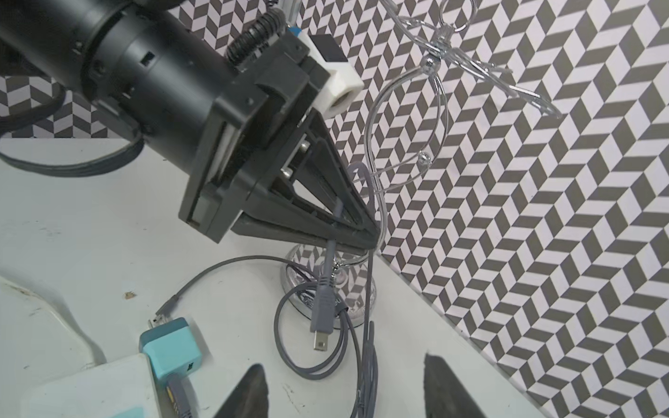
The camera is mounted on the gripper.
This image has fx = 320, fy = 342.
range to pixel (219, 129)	5 inches
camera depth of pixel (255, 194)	6 inches
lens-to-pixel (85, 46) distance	5 inches
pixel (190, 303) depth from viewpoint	14 inches
